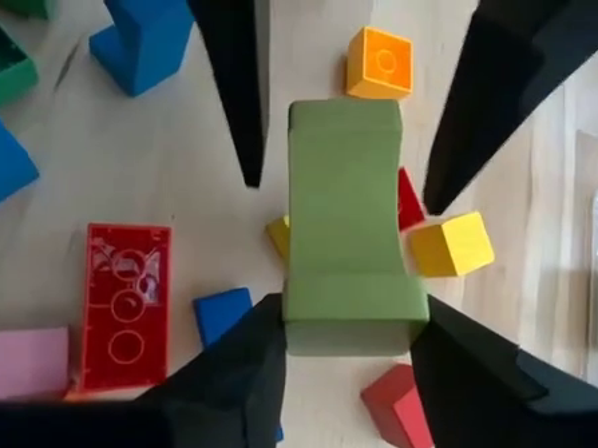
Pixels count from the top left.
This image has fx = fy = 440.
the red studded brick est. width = 3.1 cm
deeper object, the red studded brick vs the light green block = the red studded brick
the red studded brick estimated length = 6.4 cm
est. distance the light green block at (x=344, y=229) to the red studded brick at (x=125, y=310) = 11.3 cm
